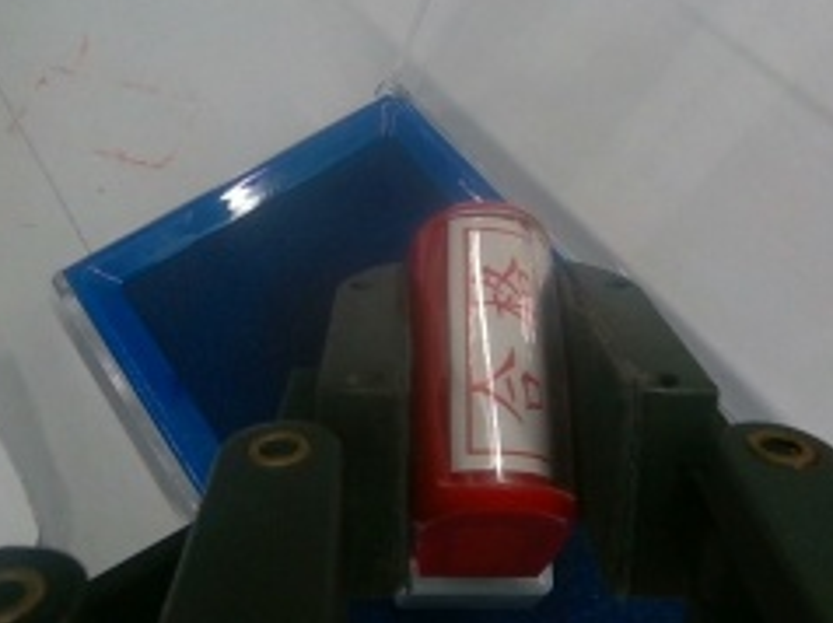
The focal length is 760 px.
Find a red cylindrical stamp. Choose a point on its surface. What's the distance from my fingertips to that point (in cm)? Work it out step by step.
Where the fingertips would meet: pixel (474, 344), depth ≈ 11.2 cm
Red cylindrical stamp: pixel (491, 505), depth ≈ 8.2 cm
Forward = object depth - fingertip depth = 8.2 - 11.2 = -3.0 cm
Right of the fingertips ≈ -0.1 cm
Down from the fingertips ≈ 1.5 cm
Total distance = √(forward² + right² + down²) = √((-3.0)² + (-0.1)² + 1.5²) = 3.4 cm
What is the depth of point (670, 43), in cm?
20.8
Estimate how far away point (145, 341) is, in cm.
14.2
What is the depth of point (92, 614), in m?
0.06
